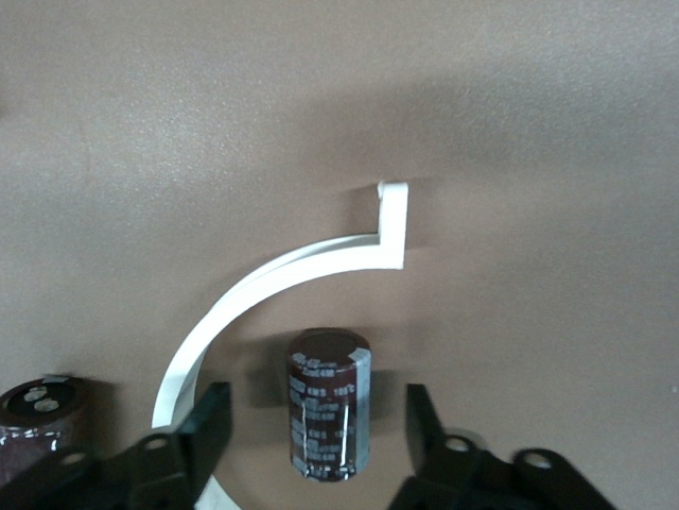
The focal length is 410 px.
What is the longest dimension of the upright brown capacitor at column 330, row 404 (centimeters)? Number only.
5.2
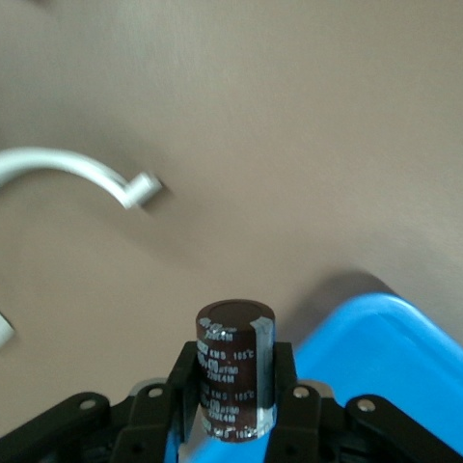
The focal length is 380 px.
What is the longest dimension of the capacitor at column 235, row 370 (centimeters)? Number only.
5.1
